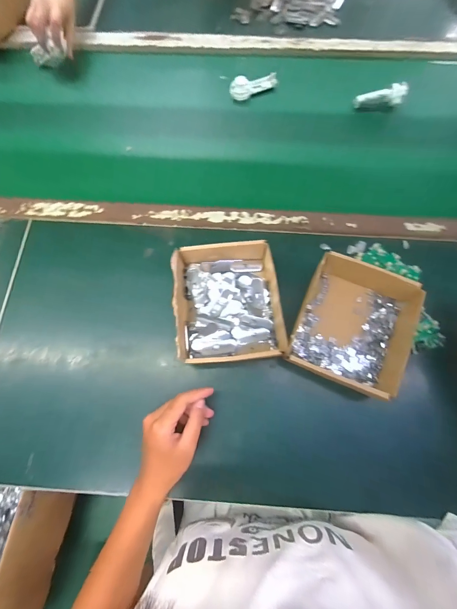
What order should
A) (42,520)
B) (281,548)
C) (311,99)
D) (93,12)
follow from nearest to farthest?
(281,548) < (311,99) < (93,12) < (42,520)

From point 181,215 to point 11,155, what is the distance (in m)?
0.528

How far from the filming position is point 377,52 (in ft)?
1.909

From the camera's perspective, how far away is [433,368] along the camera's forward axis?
0.411 m

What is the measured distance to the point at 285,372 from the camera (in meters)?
0.438

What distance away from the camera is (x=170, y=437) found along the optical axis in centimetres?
32.7

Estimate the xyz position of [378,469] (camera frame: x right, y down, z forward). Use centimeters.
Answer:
(21.6, 23.9, 40.5)

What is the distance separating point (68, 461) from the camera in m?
0.377

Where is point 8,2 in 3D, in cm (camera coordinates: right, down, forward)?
(-47.4, -65.0, 60.4)

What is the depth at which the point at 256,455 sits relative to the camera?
44.3cm

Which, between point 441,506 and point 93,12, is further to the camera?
point 93,12

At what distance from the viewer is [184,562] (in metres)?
0.281

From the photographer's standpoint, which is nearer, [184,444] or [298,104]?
[184,444]

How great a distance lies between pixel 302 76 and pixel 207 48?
21.5 centimetres

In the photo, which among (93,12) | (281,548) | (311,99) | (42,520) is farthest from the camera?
(42,520)

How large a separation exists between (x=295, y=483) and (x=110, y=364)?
0.336 meters

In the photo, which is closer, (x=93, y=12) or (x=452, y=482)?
(x=452, y=482)

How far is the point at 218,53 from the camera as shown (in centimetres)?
60.0

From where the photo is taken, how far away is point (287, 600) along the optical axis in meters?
0.225

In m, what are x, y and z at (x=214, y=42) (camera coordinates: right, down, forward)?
(-0.030, -0.569, 0.610)

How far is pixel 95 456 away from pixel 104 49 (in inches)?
31.92

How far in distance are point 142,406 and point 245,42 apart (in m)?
0.754

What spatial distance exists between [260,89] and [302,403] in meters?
0.603
